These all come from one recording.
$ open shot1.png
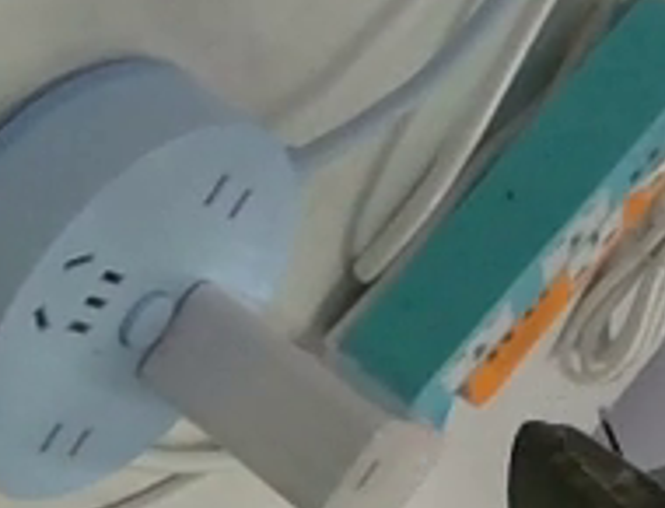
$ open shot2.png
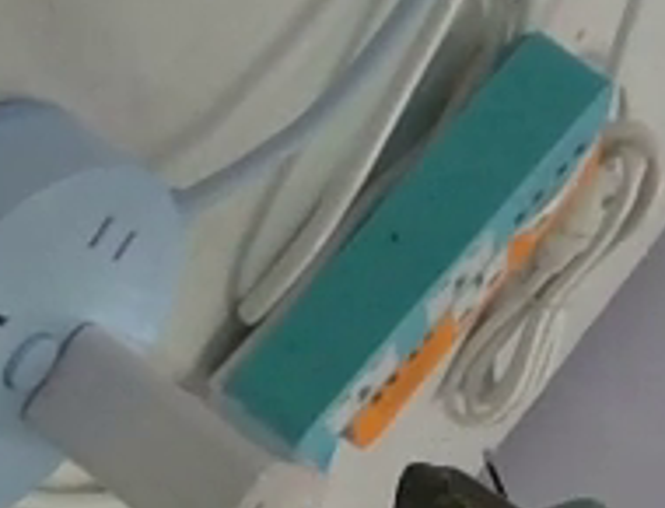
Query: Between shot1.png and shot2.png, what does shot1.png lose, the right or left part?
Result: right
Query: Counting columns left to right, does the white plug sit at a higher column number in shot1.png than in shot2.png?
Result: yes
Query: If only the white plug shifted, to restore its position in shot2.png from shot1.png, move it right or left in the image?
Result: left
